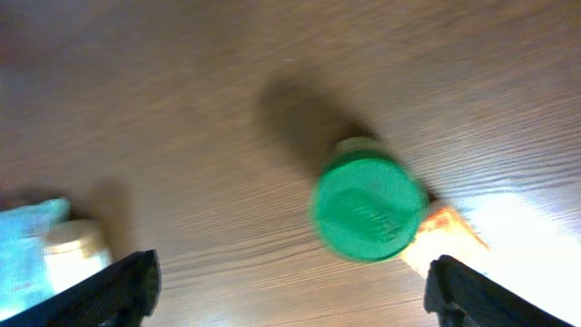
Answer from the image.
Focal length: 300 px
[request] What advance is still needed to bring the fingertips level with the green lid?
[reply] about 7.8 cm
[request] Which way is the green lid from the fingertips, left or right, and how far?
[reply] 4.8 cm right
